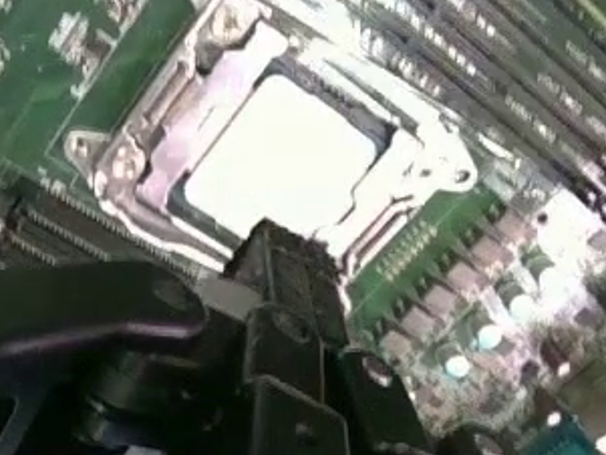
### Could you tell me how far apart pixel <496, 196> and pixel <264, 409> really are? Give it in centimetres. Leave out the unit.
17.1

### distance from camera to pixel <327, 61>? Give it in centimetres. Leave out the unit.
21.9

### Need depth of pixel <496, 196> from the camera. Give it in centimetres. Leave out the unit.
25.0

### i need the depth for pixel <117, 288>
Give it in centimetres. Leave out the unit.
10.7

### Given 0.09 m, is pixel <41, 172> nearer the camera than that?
no

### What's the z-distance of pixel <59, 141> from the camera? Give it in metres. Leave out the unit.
0.221

